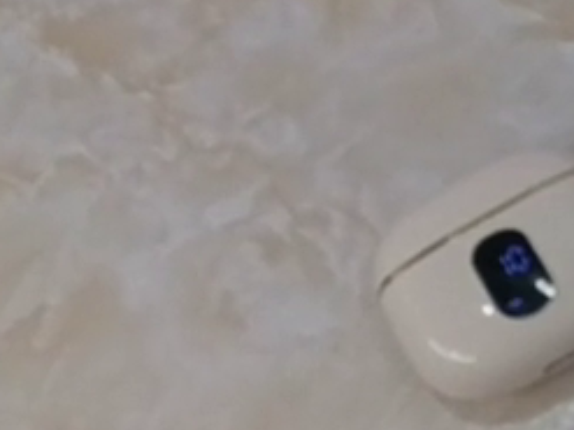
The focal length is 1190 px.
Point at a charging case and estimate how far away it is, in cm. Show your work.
Pixel: (521, 270)
Endpoints: (463, 181), (561, 368)
Size in the image = √((561 − 463)² + (368 − 181)²) = 211 px
True size ≈ 4.4 cm
Depth = focal length × true size / size in the image = 1190 × 4.4 / 211 = 24.8 cm
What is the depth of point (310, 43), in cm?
30.8
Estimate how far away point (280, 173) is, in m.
0.29
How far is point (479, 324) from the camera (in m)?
0.23
